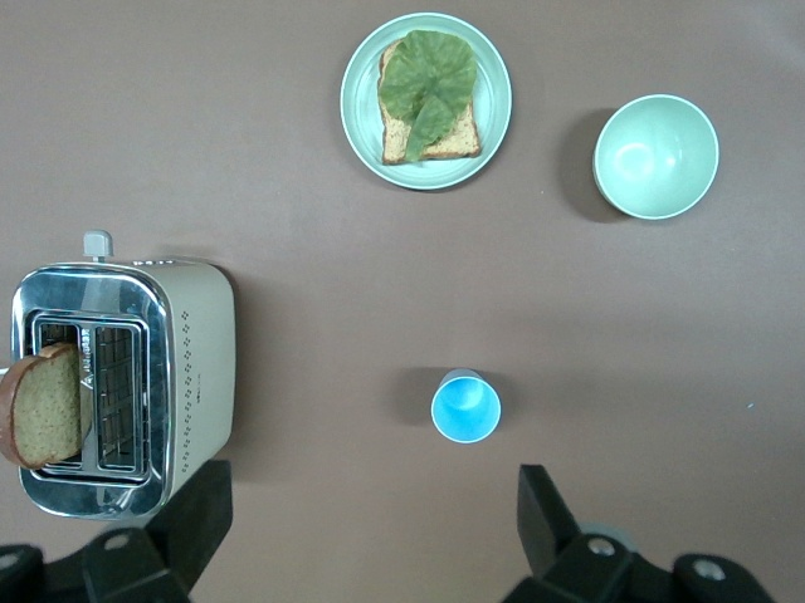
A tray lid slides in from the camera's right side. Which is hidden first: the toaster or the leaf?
the leaf

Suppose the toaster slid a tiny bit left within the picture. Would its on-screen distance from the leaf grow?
yes

